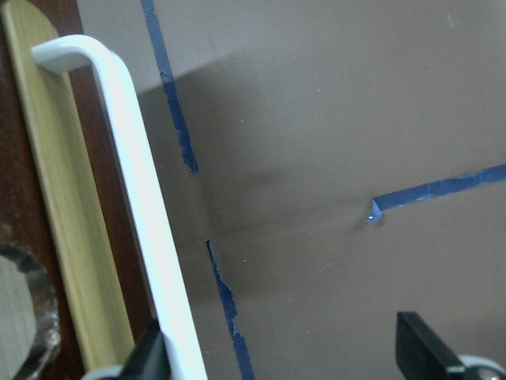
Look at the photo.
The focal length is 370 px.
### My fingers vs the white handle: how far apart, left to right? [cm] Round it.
9 cm to the left.

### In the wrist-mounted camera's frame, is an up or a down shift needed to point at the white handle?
Up.

